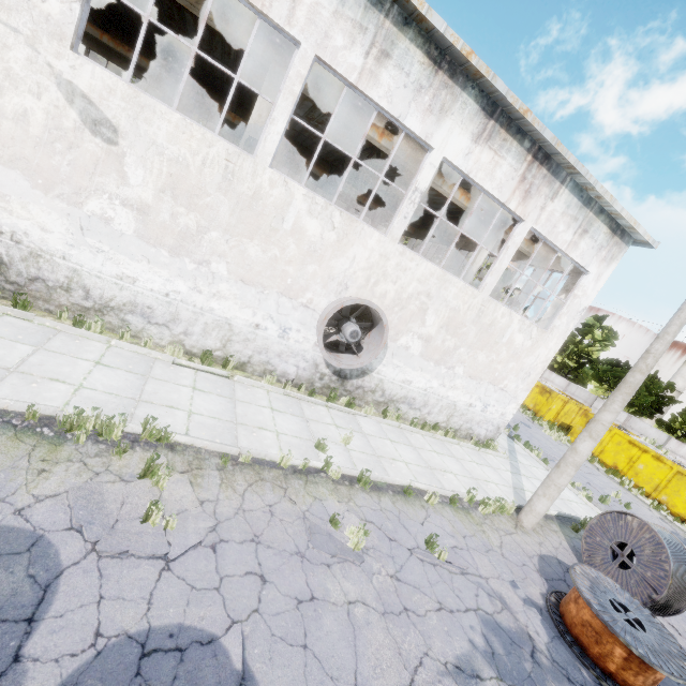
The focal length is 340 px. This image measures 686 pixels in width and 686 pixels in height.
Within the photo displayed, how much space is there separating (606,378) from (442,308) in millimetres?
31393

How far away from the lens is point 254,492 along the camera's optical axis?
6.09 metres

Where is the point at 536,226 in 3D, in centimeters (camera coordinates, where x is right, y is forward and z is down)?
(644, 1142, -387)

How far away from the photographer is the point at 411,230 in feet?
86.8

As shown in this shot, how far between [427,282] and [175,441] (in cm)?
831

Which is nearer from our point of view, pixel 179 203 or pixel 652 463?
pixel 179 203

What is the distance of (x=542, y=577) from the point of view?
7965 millimetres

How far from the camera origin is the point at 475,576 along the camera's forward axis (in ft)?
22.6

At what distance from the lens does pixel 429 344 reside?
1195 centimetres

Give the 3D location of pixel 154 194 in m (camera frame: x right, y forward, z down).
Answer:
(-4.33, 7.89, -3.41)

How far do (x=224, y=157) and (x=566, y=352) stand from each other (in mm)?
38789

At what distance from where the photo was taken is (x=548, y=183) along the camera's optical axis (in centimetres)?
1093

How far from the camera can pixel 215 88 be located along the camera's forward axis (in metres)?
21.9

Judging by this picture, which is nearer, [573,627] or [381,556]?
[381,556]

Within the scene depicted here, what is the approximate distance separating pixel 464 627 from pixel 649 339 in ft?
245

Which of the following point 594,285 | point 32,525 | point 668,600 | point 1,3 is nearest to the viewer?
point 32,525

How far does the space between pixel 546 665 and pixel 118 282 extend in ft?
37.6

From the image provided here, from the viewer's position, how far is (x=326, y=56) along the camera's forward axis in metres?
7.87

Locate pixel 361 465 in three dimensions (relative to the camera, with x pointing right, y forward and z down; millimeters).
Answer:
(471, 8617, 3083)

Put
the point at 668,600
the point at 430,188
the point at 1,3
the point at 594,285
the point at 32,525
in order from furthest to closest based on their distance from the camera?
the point at 430,188, the point at 594,285, the point at 668,600, the point at 1,3, the point at 32,525

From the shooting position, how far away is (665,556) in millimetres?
7766

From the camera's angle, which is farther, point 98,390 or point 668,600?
point 668,600

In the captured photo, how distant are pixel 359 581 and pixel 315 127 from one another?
21.8 metres
